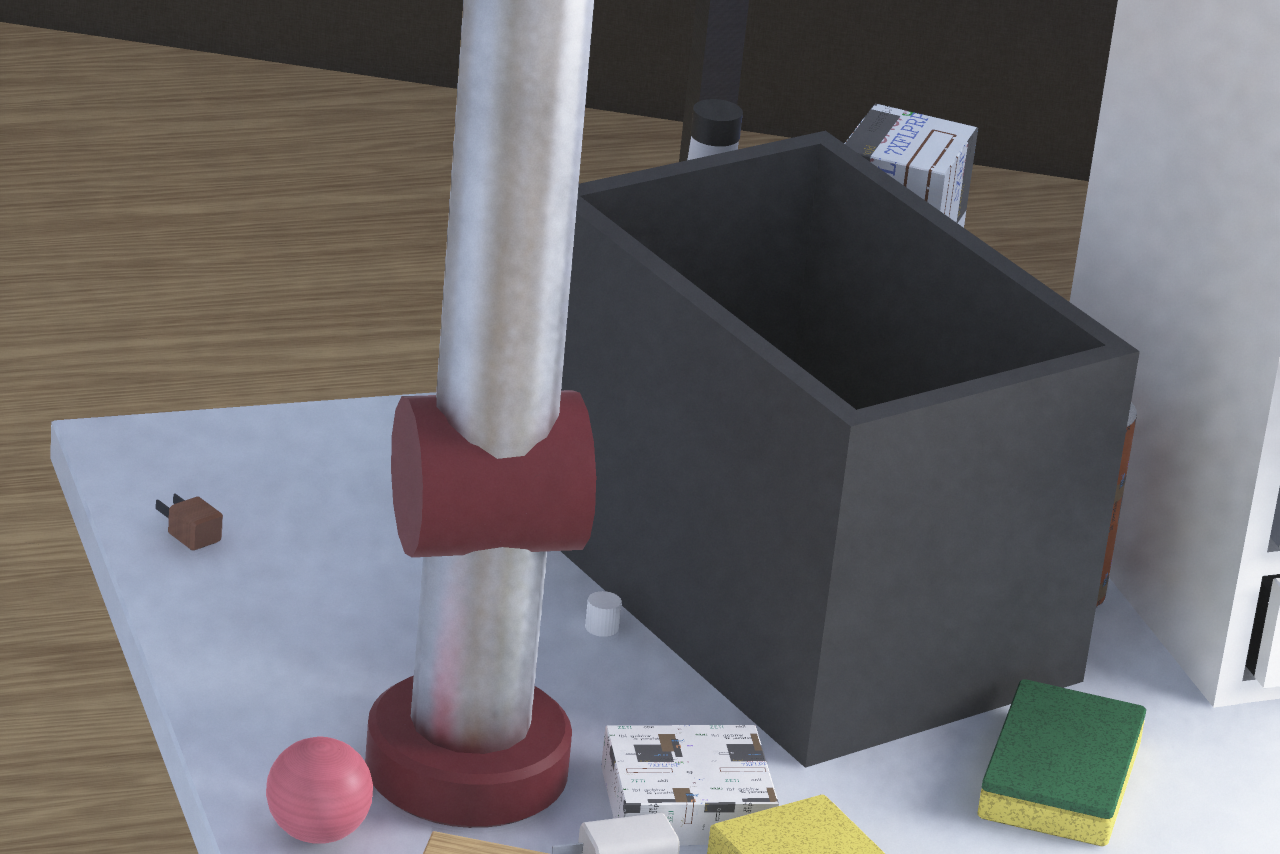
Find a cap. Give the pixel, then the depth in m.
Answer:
(603, 613), 2.491 m

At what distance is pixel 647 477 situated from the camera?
2.48 meters

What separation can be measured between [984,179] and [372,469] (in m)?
2.56

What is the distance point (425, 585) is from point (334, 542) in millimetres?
277

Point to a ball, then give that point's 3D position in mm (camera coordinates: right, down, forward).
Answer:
[319, 790], at (-168, 191, 2261)

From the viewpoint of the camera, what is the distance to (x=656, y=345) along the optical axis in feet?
8.00

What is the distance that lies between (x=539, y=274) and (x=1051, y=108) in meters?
2.98

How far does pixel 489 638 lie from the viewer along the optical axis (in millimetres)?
2284

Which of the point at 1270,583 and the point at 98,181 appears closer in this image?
the point at 1270,583

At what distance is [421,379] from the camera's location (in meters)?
4.57

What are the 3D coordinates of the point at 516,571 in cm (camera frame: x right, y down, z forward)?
(-6.5, 7.6, 226.9)

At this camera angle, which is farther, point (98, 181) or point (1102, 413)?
point (98, 181)

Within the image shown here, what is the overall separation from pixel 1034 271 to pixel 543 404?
274.4 centimetres

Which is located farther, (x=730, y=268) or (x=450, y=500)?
(x=730, y=268)

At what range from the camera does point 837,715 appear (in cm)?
239.5

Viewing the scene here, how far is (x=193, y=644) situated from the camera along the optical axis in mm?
2452

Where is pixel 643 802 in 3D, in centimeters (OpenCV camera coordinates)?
(0.2, 20.1, 230.7)

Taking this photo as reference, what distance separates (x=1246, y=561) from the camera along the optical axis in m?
2.45

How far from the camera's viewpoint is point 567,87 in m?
2.14
